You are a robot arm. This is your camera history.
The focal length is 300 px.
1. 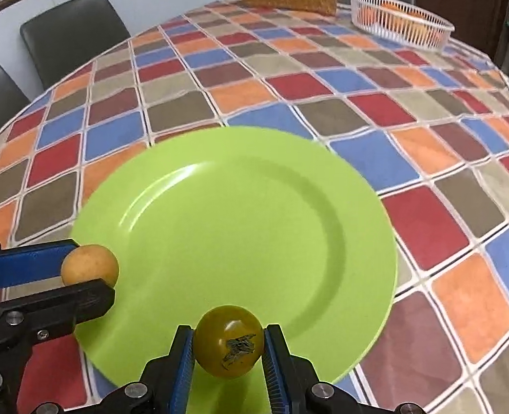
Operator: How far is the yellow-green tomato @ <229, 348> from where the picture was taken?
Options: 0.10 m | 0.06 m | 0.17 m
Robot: 0.10 m
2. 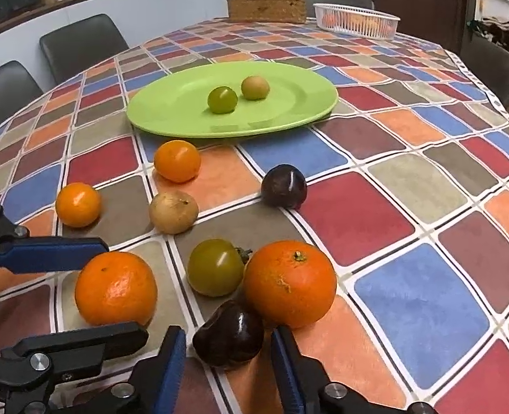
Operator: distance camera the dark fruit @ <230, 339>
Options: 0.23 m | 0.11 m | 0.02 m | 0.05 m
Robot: 0.11 m
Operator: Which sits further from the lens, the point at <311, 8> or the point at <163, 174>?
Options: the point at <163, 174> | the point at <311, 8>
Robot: the point at <311, 8>
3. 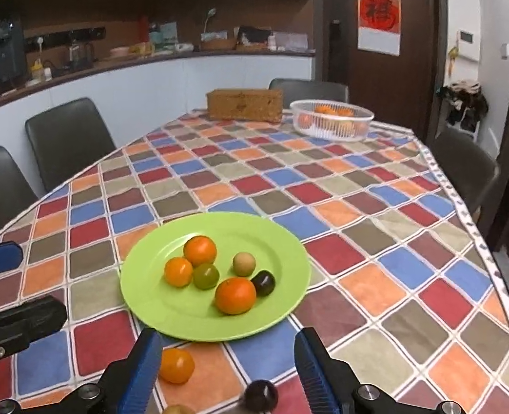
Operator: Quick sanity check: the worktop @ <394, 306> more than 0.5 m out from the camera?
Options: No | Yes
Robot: No
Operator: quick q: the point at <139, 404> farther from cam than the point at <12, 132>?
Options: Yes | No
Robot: No
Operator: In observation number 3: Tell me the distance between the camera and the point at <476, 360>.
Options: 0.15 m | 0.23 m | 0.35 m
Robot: 0.23 m
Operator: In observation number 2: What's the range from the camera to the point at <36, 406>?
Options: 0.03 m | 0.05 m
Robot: 0.05 m
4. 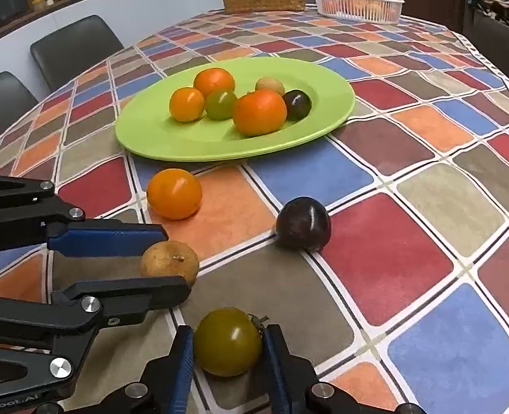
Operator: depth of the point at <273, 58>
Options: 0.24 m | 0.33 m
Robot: 0.33 m
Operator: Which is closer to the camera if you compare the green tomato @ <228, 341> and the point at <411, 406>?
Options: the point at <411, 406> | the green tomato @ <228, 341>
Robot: the point at <411, 406>
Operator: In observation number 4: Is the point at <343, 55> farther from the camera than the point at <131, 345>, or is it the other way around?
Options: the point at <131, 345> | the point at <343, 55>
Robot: the point at <343, 55>
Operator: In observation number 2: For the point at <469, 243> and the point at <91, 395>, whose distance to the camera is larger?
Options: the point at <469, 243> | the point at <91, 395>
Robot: the point at <469, 243>
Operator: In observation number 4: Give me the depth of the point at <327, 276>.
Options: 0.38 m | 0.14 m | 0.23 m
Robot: 0.14 m
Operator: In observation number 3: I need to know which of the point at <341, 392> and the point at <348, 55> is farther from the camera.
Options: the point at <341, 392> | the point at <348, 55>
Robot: the point at <348, 55>
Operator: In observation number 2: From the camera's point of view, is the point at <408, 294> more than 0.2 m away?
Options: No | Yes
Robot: No
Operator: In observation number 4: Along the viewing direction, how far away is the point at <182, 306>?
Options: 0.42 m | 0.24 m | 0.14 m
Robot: 0.14 m
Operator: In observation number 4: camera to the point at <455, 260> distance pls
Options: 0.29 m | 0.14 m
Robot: 0.14 m
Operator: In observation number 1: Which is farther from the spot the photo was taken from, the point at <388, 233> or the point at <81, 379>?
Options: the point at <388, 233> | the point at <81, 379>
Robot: the point at <388, 233>
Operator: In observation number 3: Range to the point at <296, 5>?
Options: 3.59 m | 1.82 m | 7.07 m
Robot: 1.82 m
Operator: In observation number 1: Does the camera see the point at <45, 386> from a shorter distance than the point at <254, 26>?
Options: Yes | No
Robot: Yes
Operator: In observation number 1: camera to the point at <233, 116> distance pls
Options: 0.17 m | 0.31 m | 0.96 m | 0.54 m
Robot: 0.31 m
